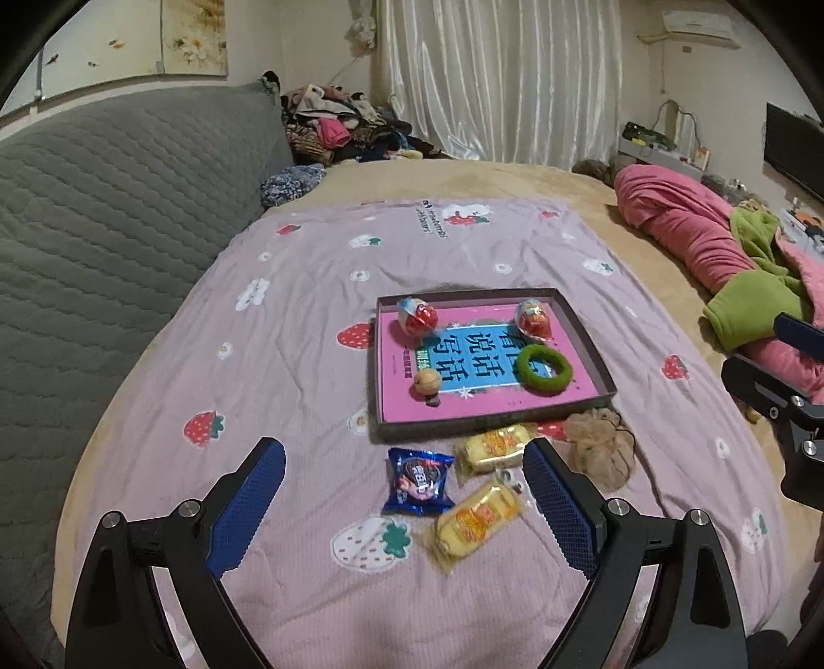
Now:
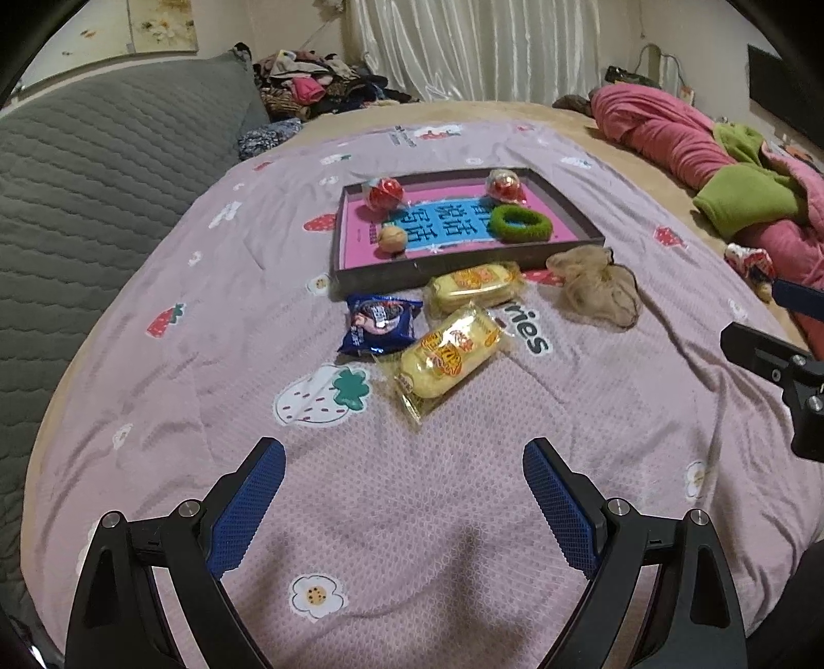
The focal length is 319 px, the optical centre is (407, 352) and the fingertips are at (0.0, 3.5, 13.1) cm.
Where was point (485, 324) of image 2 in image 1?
[506, 499]
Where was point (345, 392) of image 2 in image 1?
[392, 544]
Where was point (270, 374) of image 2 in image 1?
[323, 517]
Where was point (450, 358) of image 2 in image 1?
[477, 529]
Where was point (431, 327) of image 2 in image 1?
[460, 486]
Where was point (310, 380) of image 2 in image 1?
[361, 528]
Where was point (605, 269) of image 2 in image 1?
[611, 438]
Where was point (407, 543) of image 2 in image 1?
[438, 651]
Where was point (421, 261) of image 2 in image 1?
[454, 419]
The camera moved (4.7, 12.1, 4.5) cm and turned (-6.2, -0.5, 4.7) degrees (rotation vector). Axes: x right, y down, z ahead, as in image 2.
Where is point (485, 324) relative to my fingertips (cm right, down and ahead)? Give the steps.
Same point in image 1: (506, 499)
Lens distortion: too large to triangulate
Depth by eye ≈ 23.0 cm
Right of the camera ≈ 5.8 cm
Down from the camera ≈ -2.1 cm
From the fingertips = (right, down, depth) - fingertips = (5.8, -2.1, 23.0) - (0.0, 3.5, 13.1) = (5.8, -5.6, 9.9) cm
Would closing now pinch that exact spot? no
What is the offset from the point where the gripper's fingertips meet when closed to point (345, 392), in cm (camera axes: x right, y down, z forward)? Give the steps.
Same point in image 1: (392, 544)
Lens distortion: too large to triangulate
Depth by eye ≈ 23.3 cm
Right of the camera = (x - centre x) · depth / focal length = (345 - 407) · 23.3 / 319 = -4.5 cm
Down from the camera = (y - centre y) · depth / focal length = (392 - 352) · 23.3 / 319 = 2.9 cm
From the fingertips = (right, down, depth) - fingertips = (-4.5, 2.9, 23.3) - (0.0, 3.5, 13.1) = (-4.5, -0.6, 10.2) cm
Would closing now pinch that exact spot? no
